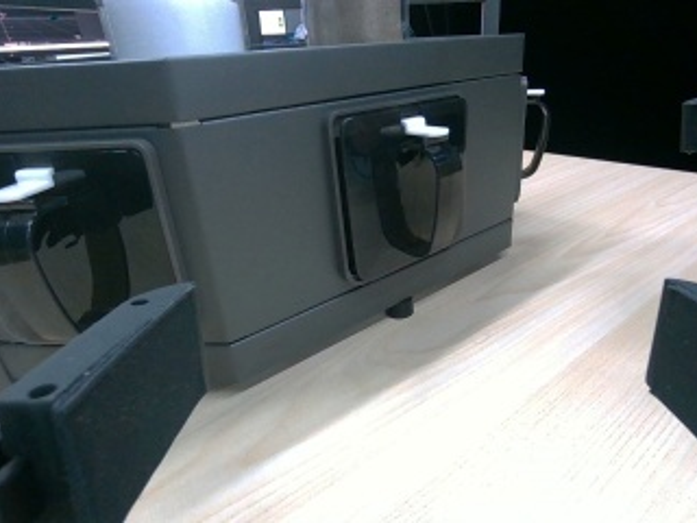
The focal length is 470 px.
Say the depth of point (170, 397). (Unit: centimeters) A rough figure will do.

8

Say the depth of point (458, 343). (Unit: centimeters) A rough figure will do.

24

Say the depth of point (92, 88). (Unit: centimeters) A rough figure will do.

16

Say the depth of point (262, 391). (Unit: centimeters) A rough figure will do.

22

Say the depth of point (506, 336). (Unit: centimeters) A rough figure will do.

24

Say the depth of point (42, 53). (Unit: centimeters) A rough figure will do.

172

